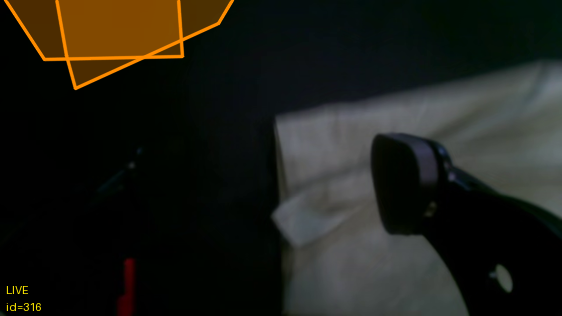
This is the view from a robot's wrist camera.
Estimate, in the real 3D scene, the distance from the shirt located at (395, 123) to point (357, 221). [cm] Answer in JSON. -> {"value_cm": 9.7}
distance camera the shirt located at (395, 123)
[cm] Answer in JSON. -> {"value_cm": 21.9}
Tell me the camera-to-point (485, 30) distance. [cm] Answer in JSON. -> {"value_cm": 21.1}
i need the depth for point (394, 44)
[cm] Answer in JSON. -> {"value_cm": 22.3}
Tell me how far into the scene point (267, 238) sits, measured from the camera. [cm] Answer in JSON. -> {"value_cm": 22.8}
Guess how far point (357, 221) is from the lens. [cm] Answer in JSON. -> {"value_cm": 21.7}
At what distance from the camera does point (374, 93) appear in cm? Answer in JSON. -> {"value_cm": 22.3}
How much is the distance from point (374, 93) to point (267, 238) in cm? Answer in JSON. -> {"value_cm": 17.1}
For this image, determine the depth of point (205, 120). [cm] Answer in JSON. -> {"value_cm": 24.9}
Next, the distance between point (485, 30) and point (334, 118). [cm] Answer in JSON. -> {"value_cm": 15.5}
